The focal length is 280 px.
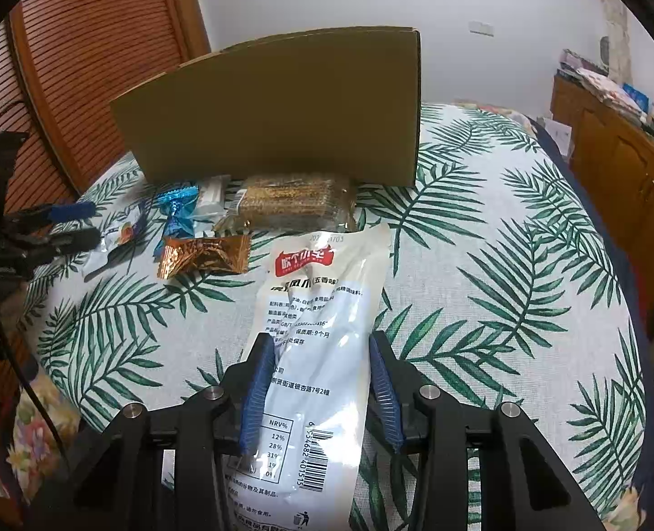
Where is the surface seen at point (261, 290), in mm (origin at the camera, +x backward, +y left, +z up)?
(-154, 37, -14)

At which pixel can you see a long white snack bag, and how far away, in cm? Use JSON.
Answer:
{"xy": [322, 331], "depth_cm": 11.4}

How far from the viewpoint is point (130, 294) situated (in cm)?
17.5

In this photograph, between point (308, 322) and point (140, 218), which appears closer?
point (308, 322)

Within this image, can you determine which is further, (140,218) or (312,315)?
(140,218)

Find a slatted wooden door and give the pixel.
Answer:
(78, 60)

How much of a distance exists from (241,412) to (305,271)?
84 mm

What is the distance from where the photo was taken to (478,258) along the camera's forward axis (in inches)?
6.34

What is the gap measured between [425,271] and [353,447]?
0.358ft

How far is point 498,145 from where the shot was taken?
0.847 ft

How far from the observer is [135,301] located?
0.556 feet

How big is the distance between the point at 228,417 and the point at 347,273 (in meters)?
0.085

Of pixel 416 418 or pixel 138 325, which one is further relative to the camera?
pixel 138 325

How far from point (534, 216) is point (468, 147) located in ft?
0.388

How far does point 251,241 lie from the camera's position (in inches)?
7.64

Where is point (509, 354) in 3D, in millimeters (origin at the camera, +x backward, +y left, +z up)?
(-118, -96, -46)

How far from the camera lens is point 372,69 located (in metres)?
0.144

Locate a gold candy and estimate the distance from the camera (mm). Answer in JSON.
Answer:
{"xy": [204, 258], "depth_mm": 173}

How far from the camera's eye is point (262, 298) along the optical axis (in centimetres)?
14.8

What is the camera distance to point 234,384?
8.0 centimetres
